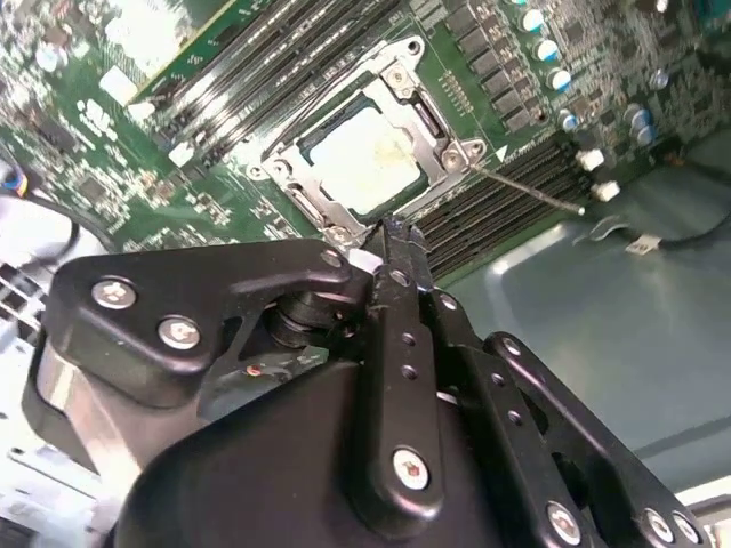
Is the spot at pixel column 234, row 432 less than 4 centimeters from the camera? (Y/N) N
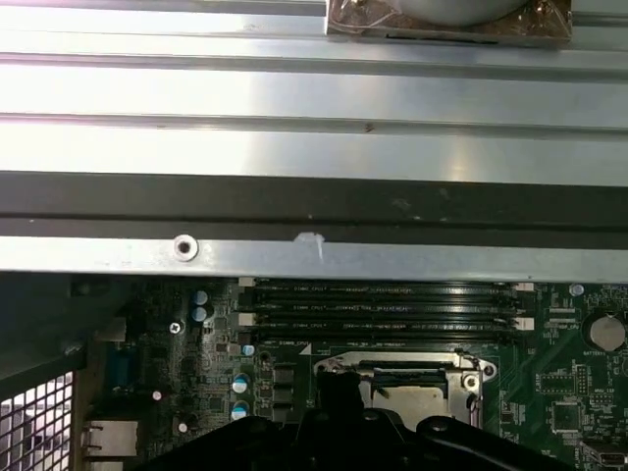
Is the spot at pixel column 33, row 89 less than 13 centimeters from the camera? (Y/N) N
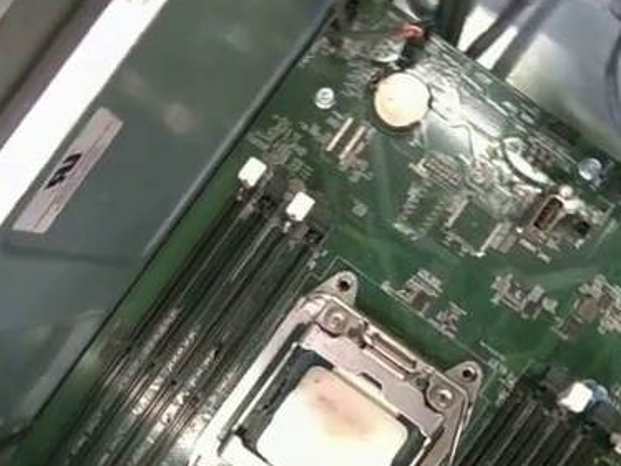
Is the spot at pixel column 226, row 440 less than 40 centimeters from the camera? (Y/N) Y
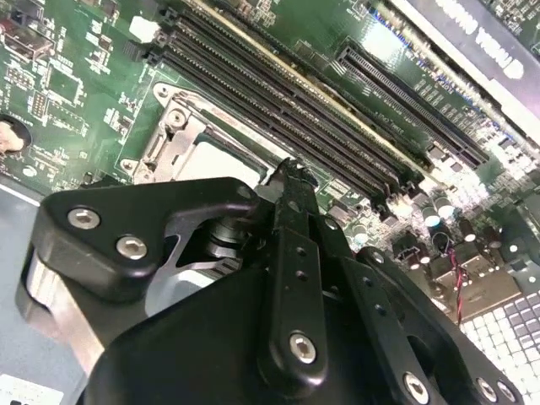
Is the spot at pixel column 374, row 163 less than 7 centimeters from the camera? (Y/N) N
